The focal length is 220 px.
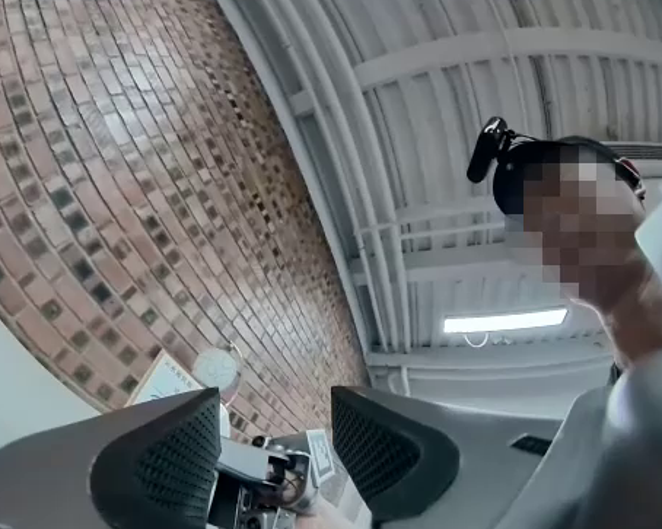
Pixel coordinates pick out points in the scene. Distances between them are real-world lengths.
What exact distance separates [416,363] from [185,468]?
2.982 m

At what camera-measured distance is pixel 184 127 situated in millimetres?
639

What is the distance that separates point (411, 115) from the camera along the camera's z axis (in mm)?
1621

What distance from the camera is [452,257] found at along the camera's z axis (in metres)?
2.134

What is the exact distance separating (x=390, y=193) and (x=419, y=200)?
21.16 inches

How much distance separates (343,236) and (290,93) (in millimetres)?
1455

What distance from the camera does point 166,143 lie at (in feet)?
1.869

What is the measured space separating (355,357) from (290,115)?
2.333 meters

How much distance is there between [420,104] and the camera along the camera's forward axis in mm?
1551

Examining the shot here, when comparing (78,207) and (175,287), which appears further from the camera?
(175,287)

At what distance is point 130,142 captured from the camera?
448 mm

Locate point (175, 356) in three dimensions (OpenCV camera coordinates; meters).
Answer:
(-0.471, 0.288, 0.539)

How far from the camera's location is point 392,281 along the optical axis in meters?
2.158

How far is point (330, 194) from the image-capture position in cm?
215.6

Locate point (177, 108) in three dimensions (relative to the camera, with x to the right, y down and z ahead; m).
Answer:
(-0.538, -0.609, 0.605)

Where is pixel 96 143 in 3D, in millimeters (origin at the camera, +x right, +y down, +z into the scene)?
(-612, -359, 351)

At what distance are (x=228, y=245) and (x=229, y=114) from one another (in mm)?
657

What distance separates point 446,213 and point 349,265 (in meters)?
1.117

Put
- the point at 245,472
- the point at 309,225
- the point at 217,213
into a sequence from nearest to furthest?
1. the point at 245,472
2. the point at 217,213
3. the point at 309,225

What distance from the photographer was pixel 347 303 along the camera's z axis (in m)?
2.138

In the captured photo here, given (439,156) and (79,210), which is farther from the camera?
(439,156)

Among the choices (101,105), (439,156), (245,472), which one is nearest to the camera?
(245,472)

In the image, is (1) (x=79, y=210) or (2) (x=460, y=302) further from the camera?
(2) (x=460, y=302)
